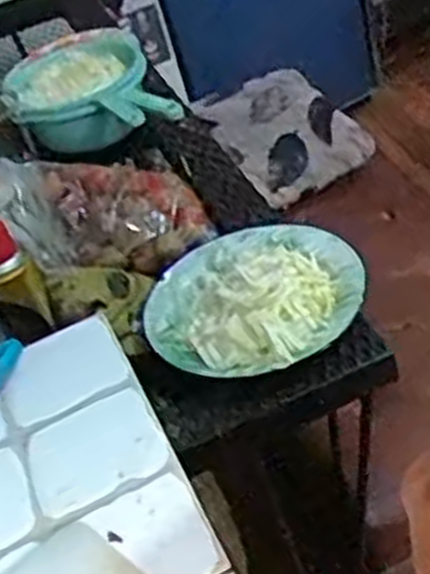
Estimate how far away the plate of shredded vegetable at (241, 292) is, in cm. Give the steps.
Edge pixels: (143, 328), (367, 273)
Physical span ≈ 21.9 cm
Apparent span = √((367 - 143)² + (328 - 273)²) = 231 px
Focal length ≈ 890 px
Depth = focal length · physical span / apparent span = 890 · 21.9 / 231 = 84.4 cm
